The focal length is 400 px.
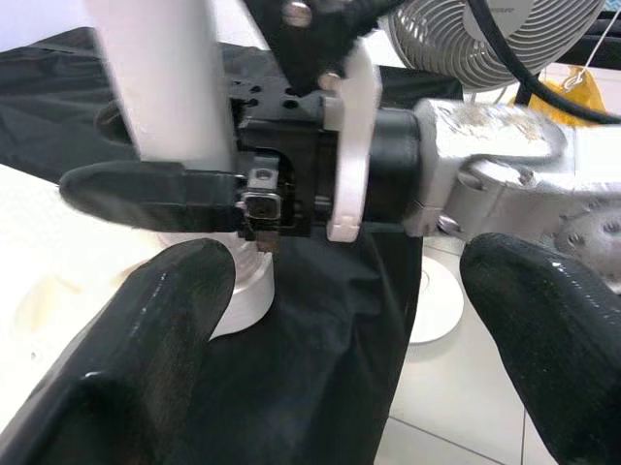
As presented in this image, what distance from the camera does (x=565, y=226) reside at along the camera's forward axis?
14.3 centimetres

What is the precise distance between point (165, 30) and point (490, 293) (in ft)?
0.367

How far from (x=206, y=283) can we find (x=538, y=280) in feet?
0.214

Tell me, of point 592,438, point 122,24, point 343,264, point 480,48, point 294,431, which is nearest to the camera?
point 592,438

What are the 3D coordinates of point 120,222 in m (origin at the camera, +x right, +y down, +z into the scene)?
(-0.067, -0.002, 0.134)

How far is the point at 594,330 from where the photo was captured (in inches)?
2.38

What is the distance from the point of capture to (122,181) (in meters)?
0.128

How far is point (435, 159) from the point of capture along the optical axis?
0.435 ft

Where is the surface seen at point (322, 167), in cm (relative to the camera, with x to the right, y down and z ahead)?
(0.3, -2.1, 13.6)

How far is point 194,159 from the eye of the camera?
0.445 ft

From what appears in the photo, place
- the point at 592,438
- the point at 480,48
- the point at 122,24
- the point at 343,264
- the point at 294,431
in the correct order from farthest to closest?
the point at 480,48, the point at 343,264, the point at 294,431, the point at 122,24, the point at 592,438

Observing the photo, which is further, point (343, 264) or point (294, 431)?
point (343, 264)

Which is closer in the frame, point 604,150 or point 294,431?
point 604,150

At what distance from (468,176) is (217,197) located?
0.282 ft

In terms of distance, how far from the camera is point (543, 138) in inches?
5.40

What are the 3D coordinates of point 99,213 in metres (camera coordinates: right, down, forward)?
(-0.073, -0.005, 0.132)

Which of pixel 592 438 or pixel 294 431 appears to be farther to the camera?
pixel 294 431

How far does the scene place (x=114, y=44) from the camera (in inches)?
4.50

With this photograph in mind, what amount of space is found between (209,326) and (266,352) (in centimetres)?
15.2

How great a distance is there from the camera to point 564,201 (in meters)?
0.134

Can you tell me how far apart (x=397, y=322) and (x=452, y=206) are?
118mm

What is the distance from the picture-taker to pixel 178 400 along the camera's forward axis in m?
0.067

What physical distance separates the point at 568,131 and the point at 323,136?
0.089m
